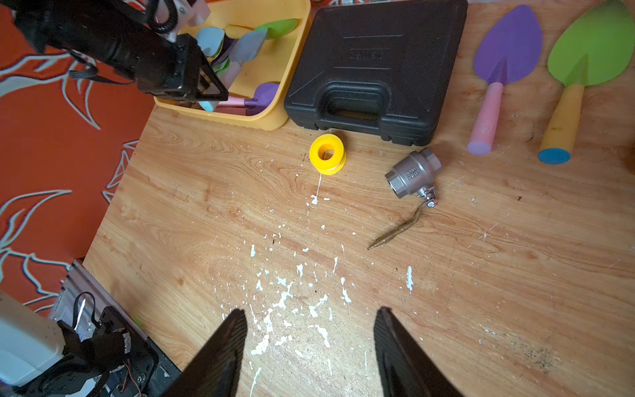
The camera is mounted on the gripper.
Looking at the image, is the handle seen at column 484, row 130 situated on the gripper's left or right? Confirmed: right.
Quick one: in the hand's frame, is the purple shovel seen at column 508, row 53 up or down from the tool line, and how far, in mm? Shift 113 millimeters up.
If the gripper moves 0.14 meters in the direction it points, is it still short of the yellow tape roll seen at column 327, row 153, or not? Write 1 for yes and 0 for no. 1
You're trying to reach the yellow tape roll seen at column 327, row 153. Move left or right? Right, I think.
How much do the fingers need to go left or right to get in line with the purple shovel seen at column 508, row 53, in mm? Around 274 millimeters right.
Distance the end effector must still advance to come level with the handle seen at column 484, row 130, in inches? The handle seen at column 484, row 130: 8.5 inches.
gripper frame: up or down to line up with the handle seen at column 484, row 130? It's up.
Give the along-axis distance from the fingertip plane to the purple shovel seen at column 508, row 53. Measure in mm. 300 millimeters in the pointing direction.
